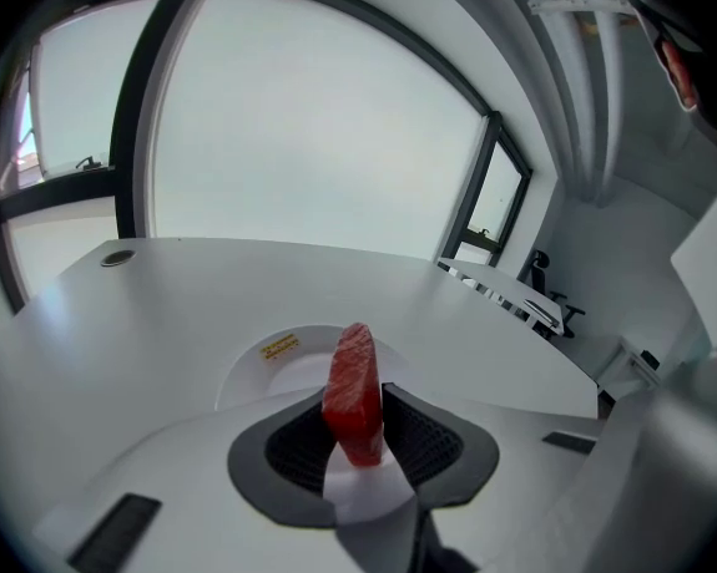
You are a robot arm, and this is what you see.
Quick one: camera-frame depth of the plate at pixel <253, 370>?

14.2 centimetres

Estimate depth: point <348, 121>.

61.7 centimetres

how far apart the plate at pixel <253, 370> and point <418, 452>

14.1 centimetres

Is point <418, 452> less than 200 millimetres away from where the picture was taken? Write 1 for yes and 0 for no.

1

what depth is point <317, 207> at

75.6 centimetres

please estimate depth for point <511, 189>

126.3 centimetres

